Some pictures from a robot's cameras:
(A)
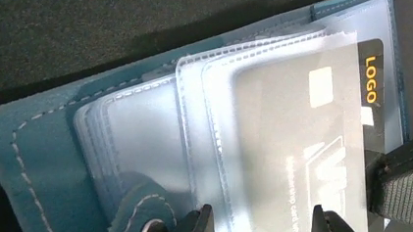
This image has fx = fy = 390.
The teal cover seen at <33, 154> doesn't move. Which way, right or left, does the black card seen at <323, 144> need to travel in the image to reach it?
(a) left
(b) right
(a) left

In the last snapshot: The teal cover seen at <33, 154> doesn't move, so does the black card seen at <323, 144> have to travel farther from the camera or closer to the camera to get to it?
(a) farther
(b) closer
(b) closer

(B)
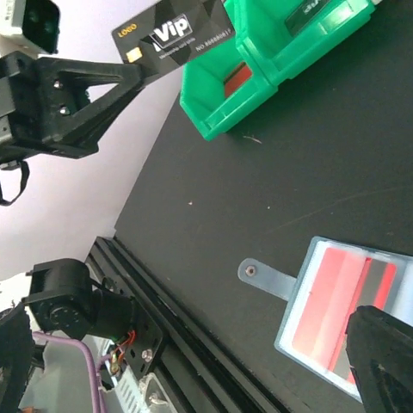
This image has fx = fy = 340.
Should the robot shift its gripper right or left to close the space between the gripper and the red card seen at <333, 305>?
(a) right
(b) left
(a) right

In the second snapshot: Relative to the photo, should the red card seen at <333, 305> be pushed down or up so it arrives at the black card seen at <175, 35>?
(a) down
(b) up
(b) up

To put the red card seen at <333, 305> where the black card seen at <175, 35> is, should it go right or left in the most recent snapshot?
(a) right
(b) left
(b) left

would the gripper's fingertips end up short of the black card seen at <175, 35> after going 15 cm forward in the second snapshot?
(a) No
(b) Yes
(b) Yes

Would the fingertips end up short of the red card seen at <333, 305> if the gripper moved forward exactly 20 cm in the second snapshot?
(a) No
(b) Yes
(a) No

